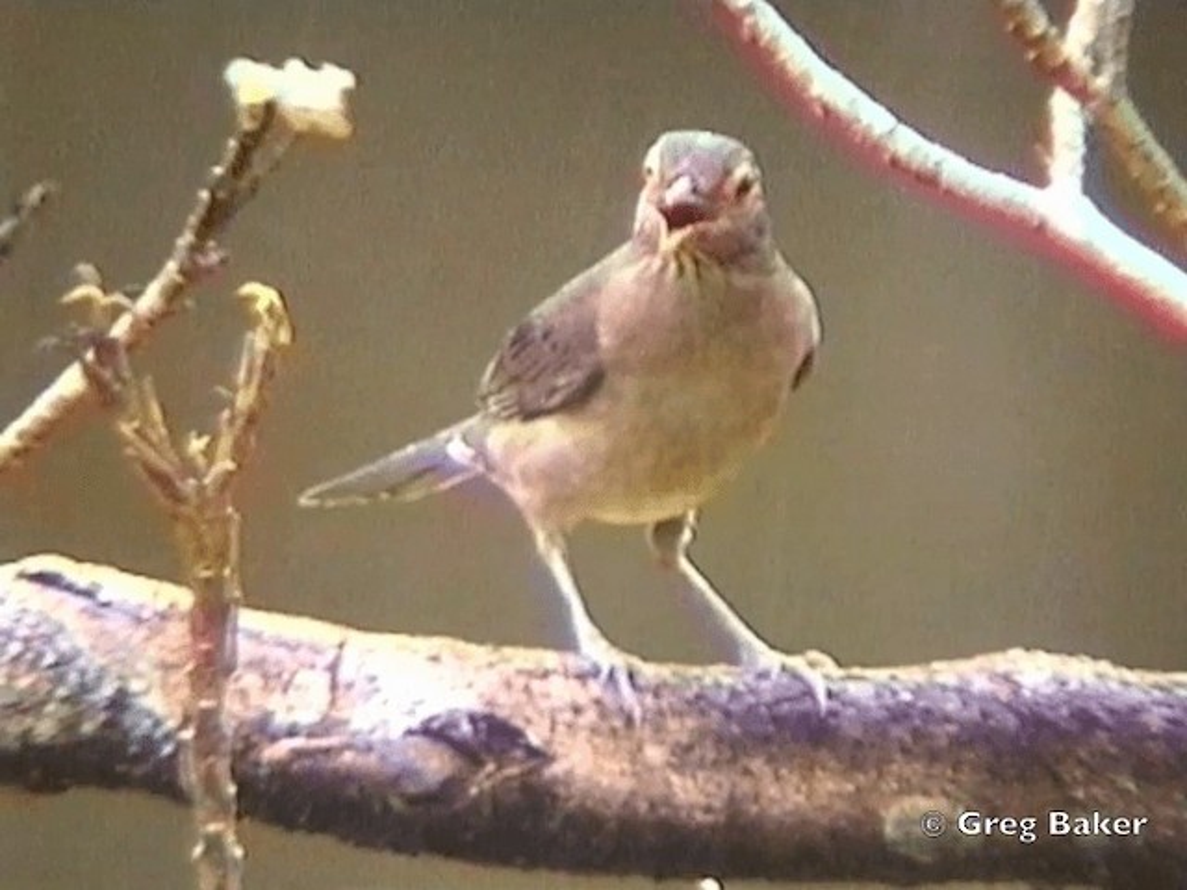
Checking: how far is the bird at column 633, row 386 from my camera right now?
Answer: 69.8 cm
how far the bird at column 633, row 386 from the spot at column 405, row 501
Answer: 7.0 cm
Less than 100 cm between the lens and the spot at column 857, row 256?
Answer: yes
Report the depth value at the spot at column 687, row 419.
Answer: 69.6 cm
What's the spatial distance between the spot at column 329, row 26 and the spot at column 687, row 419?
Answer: 14.6 cm
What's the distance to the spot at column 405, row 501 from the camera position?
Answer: 71.6 cm
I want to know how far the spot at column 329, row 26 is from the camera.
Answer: 72.3 cm
